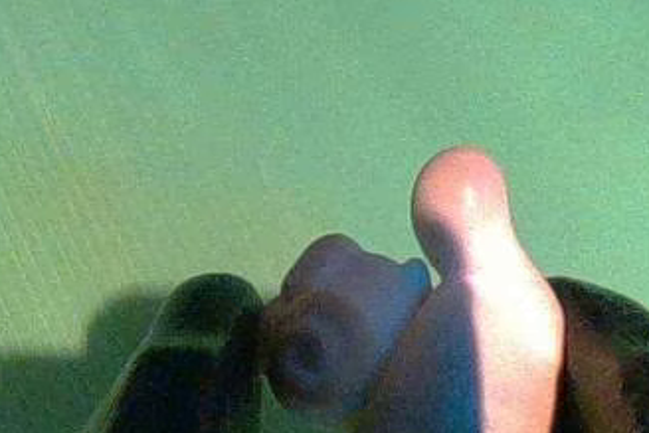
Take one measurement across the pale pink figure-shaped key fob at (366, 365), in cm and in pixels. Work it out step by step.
True size ≈ 3.2 cm
Endpoints: (263, 356), (555, 382)
Apparent size = √((555 - 263)² + (382 - 356)²) = 293 px
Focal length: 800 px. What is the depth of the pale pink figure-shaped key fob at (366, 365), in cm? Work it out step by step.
Depth = focal length · true size / apparent size = 800 · 3.2 / 293 = 8.7 cm
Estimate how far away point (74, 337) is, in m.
0.154
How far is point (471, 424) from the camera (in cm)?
8.1
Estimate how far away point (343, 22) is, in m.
0.201
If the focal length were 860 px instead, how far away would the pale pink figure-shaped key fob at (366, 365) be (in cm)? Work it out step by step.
Depth = focal length · true size / apparent size = 860 · 3.2 / 293 = 9.4 cm
